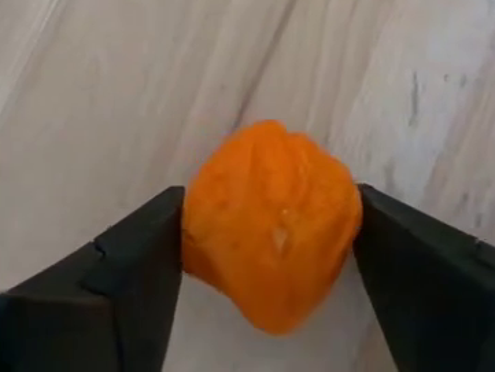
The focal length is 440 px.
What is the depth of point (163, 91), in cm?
12.4
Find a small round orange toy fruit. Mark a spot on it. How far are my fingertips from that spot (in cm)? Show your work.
Where the fingertips would meet: at (265, 202), depth ~ 10.9 cm
Small round orange toy fruit: at (270, 221), depth ~ 8.4 cm
Forward = object depth - fingertip depth = 8.4 - 10.9 = -2.5 cm
Right of the fingertips ~ -0.1 cm
Down from the fingertips ~ 0.0 cm
Straight-line distance = sqrt(forward**2 + right**2 + down**2) = sqrt((-2.5)**2 + (-0.1)**2 + 0.0**2) = 2.5 cm
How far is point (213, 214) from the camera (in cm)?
8.7
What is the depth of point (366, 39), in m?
0.118
